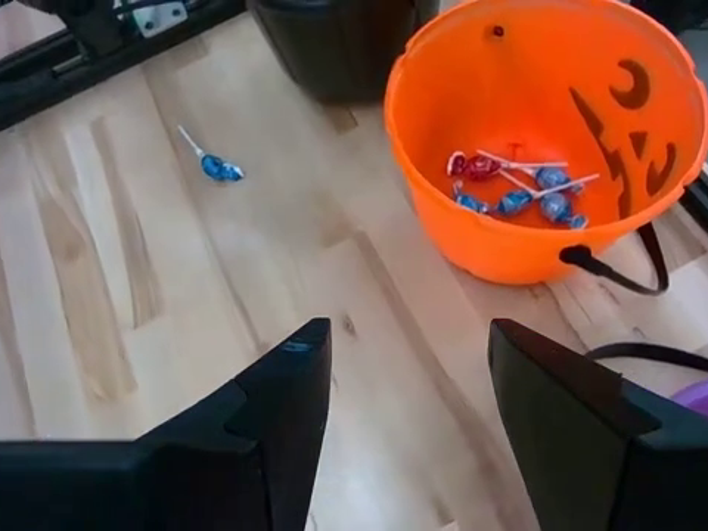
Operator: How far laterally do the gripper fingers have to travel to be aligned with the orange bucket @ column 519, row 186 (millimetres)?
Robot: 105 mm to the right
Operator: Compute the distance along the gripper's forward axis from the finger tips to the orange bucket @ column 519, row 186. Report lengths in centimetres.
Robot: approx. 29 cm
